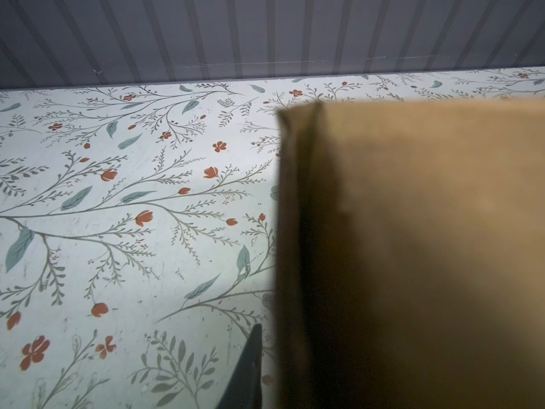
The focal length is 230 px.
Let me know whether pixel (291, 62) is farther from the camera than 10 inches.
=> yes
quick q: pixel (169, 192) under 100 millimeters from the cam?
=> no
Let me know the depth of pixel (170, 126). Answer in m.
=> about 0.291 meters
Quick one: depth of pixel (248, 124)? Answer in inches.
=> about 11.5 inches
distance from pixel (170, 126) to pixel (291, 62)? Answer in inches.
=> about 9.1 inches
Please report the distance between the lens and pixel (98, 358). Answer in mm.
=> about 150 millimeters
